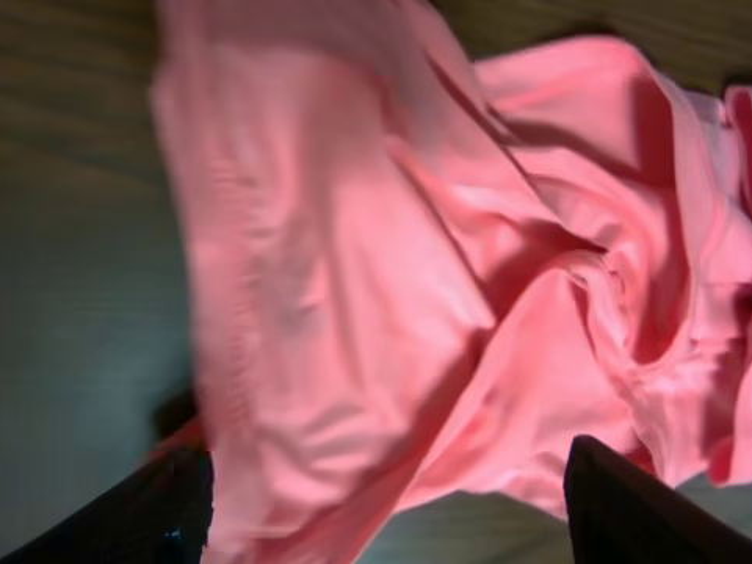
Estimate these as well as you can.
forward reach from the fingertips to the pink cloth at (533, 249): 0.138 meters
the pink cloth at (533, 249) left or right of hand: right
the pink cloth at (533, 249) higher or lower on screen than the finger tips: higher
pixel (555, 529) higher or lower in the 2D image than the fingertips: lower
